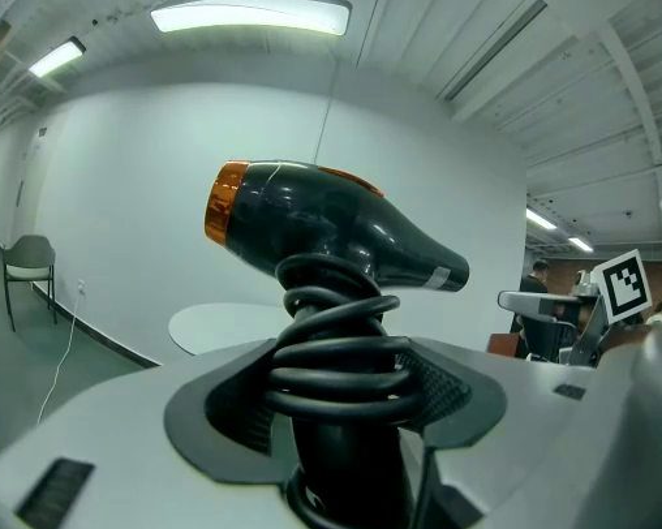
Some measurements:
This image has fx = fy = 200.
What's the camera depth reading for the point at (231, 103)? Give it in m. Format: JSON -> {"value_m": 0.98}
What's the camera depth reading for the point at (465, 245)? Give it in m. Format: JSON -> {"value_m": 1.27}
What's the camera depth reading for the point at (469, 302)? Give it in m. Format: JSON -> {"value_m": 1.32}
